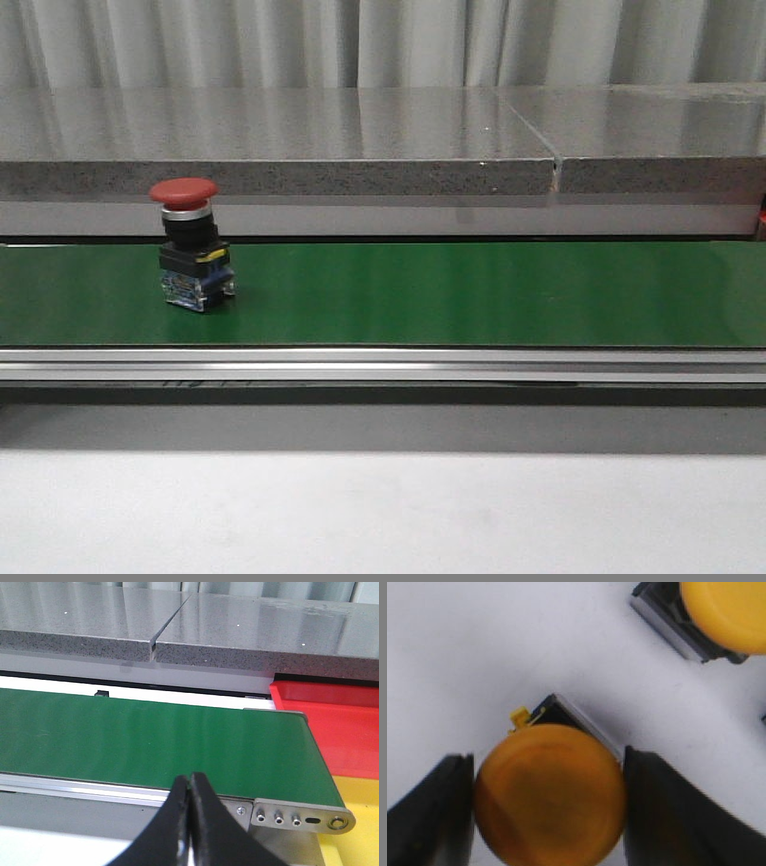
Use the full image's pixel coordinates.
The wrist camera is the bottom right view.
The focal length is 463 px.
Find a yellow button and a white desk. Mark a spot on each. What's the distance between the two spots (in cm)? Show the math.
Yellow button: pixel (548, 799), depth ≈ 11.2 cm
White desk: pixel (432, 642), depth ≈ 18.8 cm
Offset in the image plane ≈ 6.4 cm
Depth offset = 18.8 − 11.2 = 7.6 cm
Straight-line distance = √(offset in the image plane² + depth offset²) = √(6.4² + 7.6²) = 9.9 cm
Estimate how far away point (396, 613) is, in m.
0.188
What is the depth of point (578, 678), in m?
0.186
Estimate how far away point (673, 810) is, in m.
0.089
